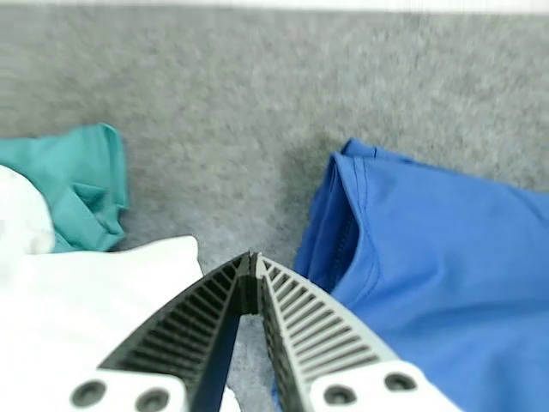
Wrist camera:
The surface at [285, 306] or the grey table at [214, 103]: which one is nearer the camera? the surface at [285, 306]
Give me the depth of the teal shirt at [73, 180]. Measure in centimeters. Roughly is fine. 24cm
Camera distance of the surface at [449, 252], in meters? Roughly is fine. 0.22m
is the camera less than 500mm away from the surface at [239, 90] yes
